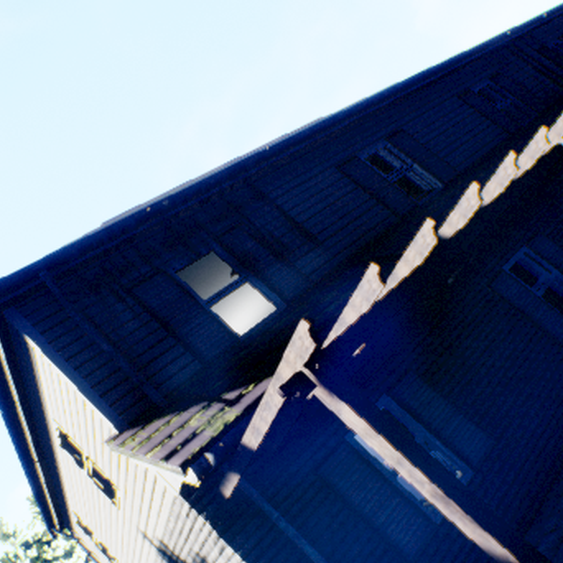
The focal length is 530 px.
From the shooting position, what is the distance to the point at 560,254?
10.6 meters

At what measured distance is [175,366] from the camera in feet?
22.3

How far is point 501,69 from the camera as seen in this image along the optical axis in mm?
15304

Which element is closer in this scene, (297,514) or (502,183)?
(502,183)

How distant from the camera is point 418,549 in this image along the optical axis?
5992 millimetres

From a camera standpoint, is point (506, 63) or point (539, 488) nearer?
point (539, 488)

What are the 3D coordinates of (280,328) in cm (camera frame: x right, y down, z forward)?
(-2, 66, 715)

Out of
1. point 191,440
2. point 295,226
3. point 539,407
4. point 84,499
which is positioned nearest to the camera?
point 191,440

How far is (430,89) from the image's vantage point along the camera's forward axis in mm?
13515

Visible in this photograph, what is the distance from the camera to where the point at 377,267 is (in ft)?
12.4

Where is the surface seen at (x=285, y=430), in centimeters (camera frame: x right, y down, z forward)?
(4, 166, 566)

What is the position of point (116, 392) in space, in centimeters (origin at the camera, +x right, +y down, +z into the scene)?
(-205, 138, 634)

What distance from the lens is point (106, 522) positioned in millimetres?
9664

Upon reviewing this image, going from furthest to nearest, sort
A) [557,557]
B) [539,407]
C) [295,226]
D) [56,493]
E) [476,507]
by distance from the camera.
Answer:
[56,493] → [295,226] → [539,407] → [557,557] → [476,507]

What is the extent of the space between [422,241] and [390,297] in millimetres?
609

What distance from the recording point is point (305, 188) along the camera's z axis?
987cm

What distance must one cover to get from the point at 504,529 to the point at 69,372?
517 centimetres

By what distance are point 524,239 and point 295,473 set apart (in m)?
7.10

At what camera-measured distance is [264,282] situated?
8.11 metres

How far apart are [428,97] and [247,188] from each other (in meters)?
6.13

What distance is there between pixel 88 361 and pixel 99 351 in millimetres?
202

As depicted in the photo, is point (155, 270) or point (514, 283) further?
point (514, 283)

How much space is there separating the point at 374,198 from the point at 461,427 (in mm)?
4647
